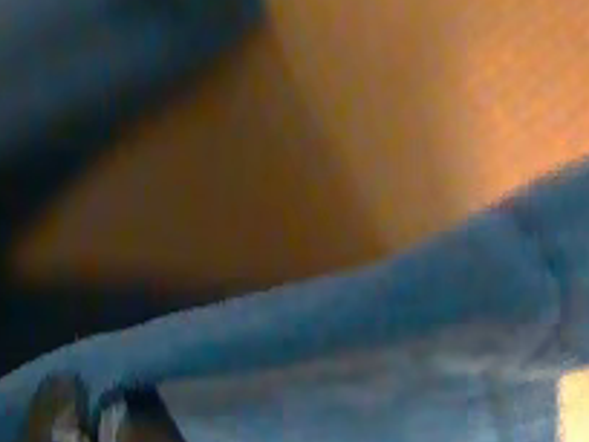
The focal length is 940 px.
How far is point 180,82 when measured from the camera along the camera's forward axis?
263 mm

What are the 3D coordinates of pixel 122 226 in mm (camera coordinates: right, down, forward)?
(-49, 2, 264)

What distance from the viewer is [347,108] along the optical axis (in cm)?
26.4

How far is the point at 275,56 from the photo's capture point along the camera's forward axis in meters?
0.263

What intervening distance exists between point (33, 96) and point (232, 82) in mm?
58

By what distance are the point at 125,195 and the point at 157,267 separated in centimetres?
2.2

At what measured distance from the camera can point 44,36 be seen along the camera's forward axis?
0.857 feet

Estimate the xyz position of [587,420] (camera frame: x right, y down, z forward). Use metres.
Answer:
(0.072, 0.050, 0.269)

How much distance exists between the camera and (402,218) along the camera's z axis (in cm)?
26.5

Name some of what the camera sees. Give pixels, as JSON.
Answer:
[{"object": "leg hem", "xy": [333, 379]}]

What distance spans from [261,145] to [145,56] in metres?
0.041

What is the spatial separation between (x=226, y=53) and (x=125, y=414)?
19.2 cm

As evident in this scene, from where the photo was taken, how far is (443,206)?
266mm

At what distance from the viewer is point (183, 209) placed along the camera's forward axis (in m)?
0.264

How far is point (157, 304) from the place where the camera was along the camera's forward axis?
26.5 centimetres
